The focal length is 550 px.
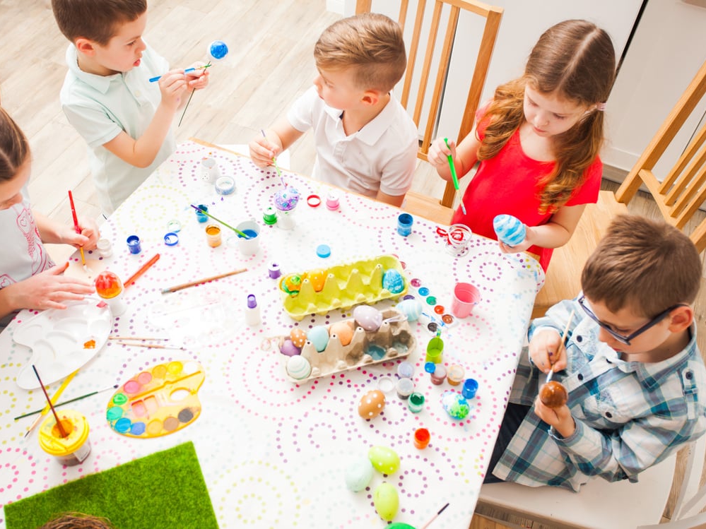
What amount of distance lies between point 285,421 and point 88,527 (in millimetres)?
390

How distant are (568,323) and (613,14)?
1.59m

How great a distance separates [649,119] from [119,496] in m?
2.63

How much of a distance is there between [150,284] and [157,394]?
29 cm

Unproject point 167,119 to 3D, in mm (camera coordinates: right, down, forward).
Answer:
(-560, -438, 1659)

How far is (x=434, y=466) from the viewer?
107 centimetres

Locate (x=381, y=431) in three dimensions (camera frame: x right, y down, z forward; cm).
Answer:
(6, 34, 111)

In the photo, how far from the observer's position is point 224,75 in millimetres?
3240

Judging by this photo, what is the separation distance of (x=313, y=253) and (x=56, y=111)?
7.47ft

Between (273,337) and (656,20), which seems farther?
(656,20)

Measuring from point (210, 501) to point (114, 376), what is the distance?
340 mm

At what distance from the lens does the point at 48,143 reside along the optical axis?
279cm

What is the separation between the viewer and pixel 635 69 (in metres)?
2.44

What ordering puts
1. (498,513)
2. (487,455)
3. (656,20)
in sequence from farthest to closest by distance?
1. (656,20)
2. (498,513)
3. (487,455)

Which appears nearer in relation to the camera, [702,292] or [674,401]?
[674,401]

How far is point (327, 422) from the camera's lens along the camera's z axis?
1111 millimetres

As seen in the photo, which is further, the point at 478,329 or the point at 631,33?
the point at 631,33

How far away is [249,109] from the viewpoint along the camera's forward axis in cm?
307

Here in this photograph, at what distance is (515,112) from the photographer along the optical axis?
158 cm

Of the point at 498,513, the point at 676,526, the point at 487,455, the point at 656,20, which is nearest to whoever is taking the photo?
the point at 487,455

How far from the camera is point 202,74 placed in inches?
63.6

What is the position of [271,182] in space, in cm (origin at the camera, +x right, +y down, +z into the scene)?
(-23, -23, 154)

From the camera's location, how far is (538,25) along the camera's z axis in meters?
2.35
